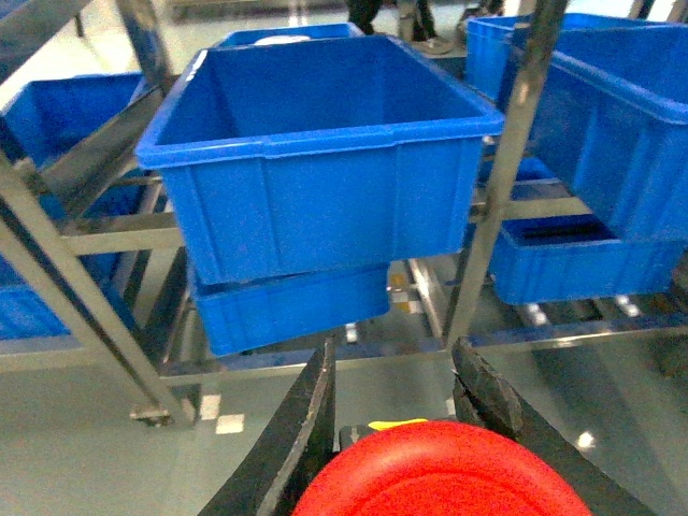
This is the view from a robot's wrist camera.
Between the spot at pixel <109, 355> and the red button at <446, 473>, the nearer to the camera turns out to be the red button at <446, 473>.
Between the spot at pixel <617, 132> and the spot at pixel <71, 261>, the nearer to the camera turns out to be the spot at pixel <617, 132>.
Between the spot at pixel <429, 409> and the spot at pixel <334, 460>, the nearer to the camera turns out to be the spot at pixel <334, 460>.
